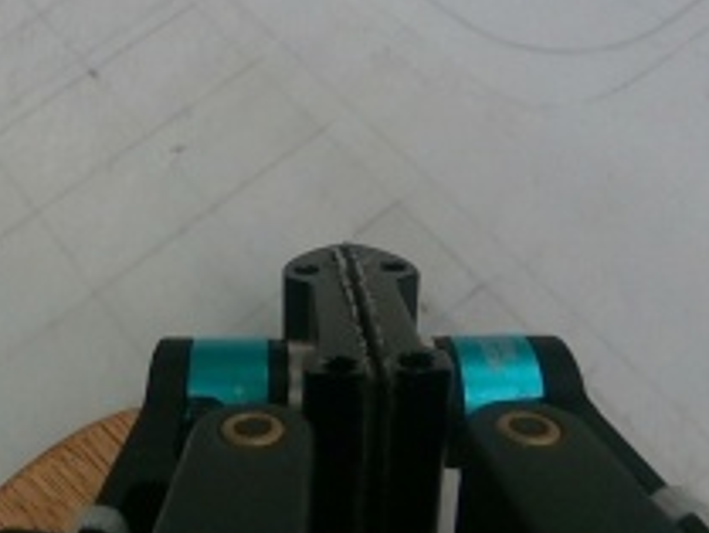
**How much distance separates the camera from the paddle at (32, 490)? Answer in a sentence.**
Looking through the camera, the paddle at (32, 490) is about 8.7 centimetres away.

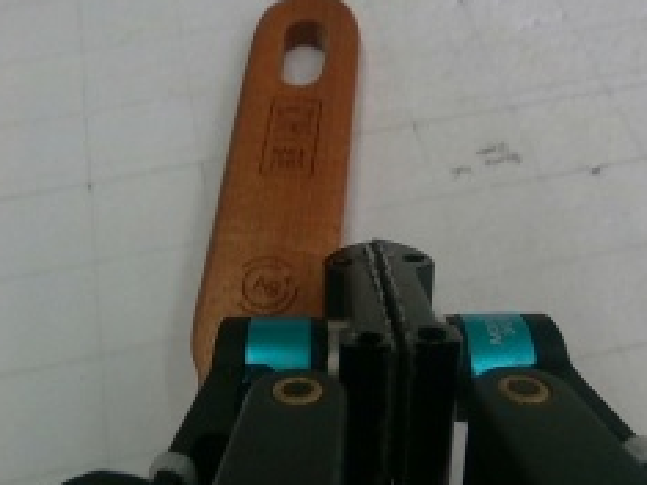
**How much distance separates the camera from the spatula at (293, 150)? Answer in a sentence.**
Looking through the camera, the spatula at (293, 150) is about 12.1 centimetres away.

